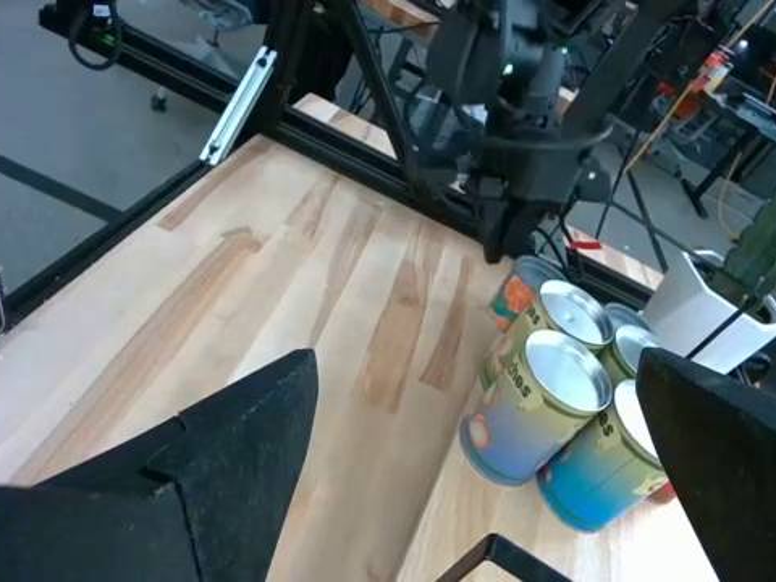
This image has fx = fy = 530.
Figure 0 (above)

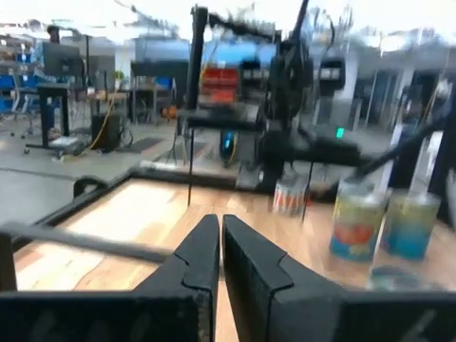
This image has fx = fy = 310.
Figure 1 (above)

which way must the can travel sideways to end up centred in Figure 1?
left
